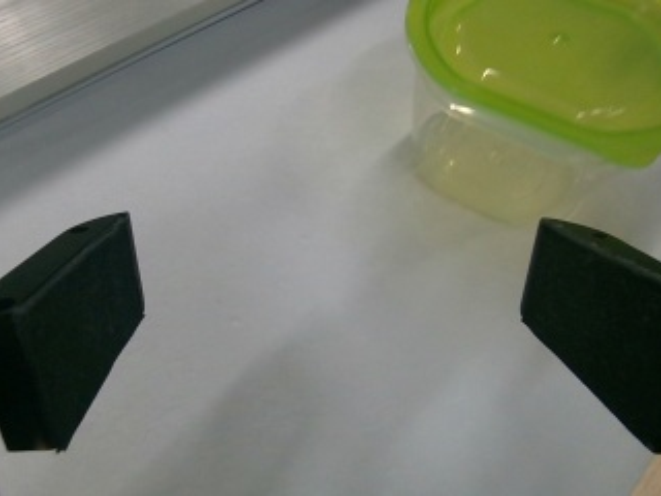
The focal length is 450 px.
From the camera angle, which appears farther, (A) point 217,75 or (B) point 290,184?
(A) point 217,75

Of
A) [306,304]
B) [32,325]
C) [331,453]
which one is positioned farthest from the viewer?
[306,304]

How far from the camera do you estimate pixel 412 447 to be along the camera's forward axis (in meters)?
0.138

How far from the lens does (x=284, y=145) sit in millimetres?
202

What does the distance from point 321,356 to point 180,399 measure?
1.86 inches

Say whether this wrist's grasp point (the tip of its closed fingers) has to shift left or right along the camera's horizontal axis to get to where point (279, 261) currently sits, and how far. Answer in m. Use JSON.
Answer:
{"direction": "left", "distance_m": 0.022}

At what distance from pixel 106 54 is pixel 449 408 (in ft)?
0.701

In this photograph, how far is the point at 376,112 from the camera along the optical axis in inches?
8.58

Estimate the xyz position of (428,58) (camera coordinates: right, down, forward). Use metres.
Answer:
(0.031, -0.061, 0.147)

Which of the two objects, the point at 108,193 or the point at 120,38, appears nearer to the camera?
the point at 108,193

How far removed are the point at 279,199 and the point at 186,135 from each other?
0.185ft

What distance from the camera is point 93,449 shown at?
129 mm

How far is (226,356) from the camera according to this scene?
0.485 feet

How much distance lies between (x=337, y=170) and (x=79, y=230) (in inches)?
4.93

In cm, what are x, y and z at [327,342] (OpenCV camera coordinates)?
(-0.1, 3.2, 15.4)

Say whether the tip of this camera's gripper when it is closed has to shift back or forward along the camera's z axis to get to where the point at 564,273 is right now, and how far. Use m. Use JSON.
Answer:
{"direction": "back", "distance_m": 0.022}

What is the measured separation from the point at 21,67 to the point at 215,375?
0.171m

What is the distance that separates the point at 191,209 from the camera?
0.586 feet

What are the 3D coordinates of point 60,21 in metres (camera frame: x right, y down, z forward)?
(-0.136, -0.114, 0.216)

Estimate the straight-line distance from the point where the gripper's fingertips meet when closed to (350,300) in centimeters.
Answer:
5.4

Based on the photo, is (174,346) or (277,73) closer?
(174,346)

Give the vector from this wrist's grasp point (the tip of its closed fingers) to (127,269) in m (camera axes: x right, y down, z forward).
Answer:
(-0.045, 0.003, -0.020)

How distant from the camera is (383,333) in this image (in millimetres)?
157

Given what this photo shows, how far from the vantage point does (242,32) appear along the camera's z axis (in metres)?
0.245

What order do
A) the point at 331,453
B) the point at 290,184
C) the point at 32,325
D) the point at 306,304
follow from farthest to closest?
1. the point at 290,184
2. the point at 306,304
3. the point at 331,453
4. the point at 32,325

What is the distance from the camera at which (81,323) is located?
0.248 feet

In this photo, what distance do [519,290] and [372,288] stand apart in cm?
5.5
